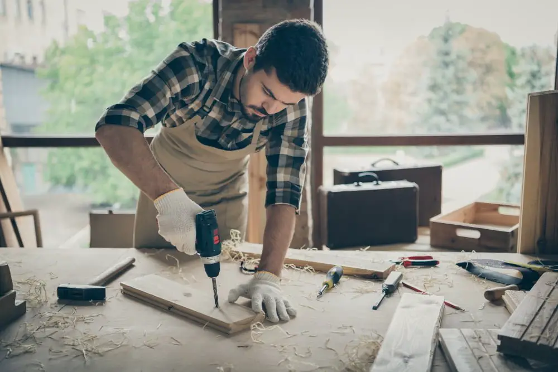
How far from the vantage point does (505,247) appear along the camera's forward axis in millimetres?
2623

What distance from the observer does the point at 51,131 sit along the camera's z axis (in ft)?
11.6

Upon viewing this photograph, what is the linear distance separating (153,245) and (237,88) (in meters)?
0.81

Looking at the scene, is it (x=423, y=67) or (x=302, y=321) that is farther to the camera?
(x=423, y=67)

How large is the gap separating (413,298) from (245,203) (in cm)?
109

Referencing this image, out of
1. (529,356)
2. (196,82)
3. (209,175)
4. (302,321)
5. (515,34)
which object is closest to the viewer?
(529,356)

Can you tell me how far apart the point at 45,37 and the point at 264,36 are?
245 cm

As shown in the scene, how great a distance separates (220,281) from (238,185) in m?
0.70

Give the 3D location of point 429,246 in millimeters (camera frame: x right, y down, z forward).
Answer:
(879, 351, 2875)

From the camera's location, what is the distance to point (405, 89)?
3406 mm

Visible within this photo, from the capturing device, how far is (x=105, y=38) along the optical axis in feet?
11.2

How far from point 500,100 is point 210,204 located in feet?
7.30

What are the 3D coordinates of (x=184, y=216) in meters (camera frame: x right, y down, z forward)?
(-0.29, 0.09, 1.52)

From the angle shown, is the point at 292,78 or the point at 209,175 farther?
the point at 209,175

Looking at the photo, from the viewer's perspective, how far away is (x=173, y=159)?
2211 millimetres

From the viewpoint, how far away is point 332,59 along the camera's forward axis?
340 centimetres

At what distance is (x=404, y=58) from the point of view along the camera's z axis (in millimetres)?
3359

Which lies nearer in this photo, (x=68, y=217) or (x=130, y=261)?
(x=130, y=261)

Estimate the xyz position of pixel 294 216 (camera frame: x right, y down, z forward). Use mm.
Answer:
(61, 117, 1887)

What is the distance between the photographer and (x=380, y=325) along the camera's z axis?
1395 mm

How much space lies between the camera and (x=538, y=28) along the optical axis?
10.6ft

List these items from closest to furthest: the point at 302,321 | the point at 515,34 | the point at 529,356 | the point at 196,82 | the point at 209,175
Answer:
1. the point at 529,356
2. the point at 302,321
3. the point at 196,82
4. the point at 209,175
5. the point at 515,34

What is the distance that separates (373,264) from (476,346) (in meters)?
0.66
